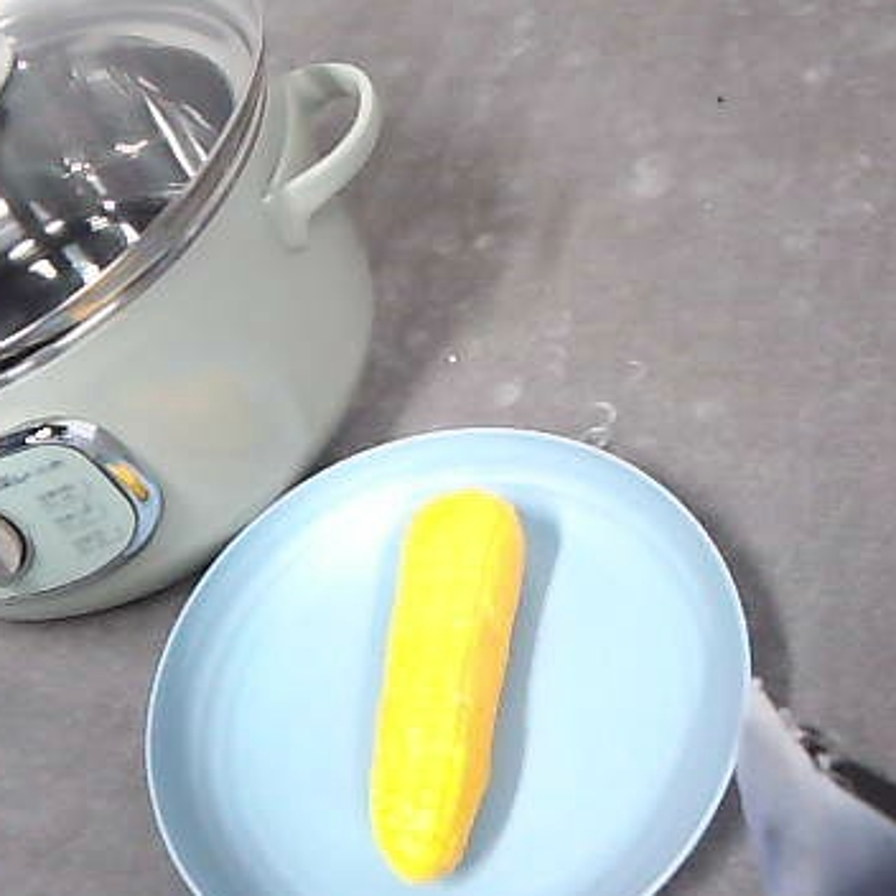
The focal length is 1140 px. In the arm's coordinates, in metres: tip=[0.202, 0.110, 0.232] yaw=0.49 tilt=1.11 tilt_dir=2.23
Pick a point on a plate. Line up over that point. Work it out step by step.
Plate: at (637, 579)
Spot straight below the gripper: below the picture
Offset right in the picture ≈ 0.036 m
Offset up in the picture ≈ 0.169 m
Picture right, in the arm's axes = (cos(yaw), sin(yaw)) = (cos(0.49), sin(0.49)) = (0.882, 0.471)
Picture up, in the arm's axes = (-sin(yaw), cos(yaw)) = (-0.471, 0.882)
Move = offset right × picture right + offset up × picture up = 0.036 × (0.882, 0.471) + 0.169 × (-0.471, 0.882) = (-0.048, 0.166) m
New position = tip + move = (0.202, 0.110) + (-0.048, 0.166) = (0.154, 0.276) m
Distance to move = √((-0.048)² + 0.166²) = 0.173 m
Already lined up (within 0.02 m)? 0.173 ≥ 0.02, so no
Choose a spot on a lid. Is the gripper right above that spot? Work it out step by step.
Lid: at (118, 67)
Spot straight below the gripper: below the picture
Offset right in the picture ≈ -0.136 m
Offset up in the picture ≈ 0.401 m
Picture right, in the arm's axes = (cos(yaw), sin(yaw)) = (cos(0.49), sin(0.49)) = (0.882, 0.471)
Picture up, in the arm's axes = (-sin(yaw), cos(yaw)) = (-0.471, 0.882)
Move = offset right × picture right + offset up × picture up = -0.136 × (0.882, 0.471) + 0.401 × (-0.471, 0.882) = (-0.309, 0.290) m
New position = tip + move = (0.202, 0.110) + (-0.309, 0.290) = (-0.107, 0.400) m
Distance to move = √((-0.309)² + 0.290²) = 0.424 m
Lined up (within 0.02 m)? 0.424 ≥ 0.02, so no
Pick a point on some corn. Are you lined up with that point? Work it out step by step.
Corn: at (449, 675)
Spot straight below the gripper: below the picture
Offset right in the picture ≈ -0.024 m
Offset up in the picture ≈ 0.124 m
Picture right, in the arm's axes = (cos(yaw), sin(yaw)) = (cos(0.49), sin(0.49)) = (0.882, 0.471)
Picture up, in the arm's axes = (-sin(yaw), cos(yaw)) = (-0.471, 0.882)
Move = offset right × picture right + offset up × picture up = -0.024 × (0.882, 0.471) + 0.124 × (-0.471, 0.882) = (-0.080, 0.098) m
New position = tip + move = (0.202, 0.110) + (-0.080, 0.098) = (0.122, 0.208) m
Distance to move = √((-0.080)² + 0.098²) = 0.127 m
Lined up (within 0.02 m)? 0.127 ≥ 0.02, so no
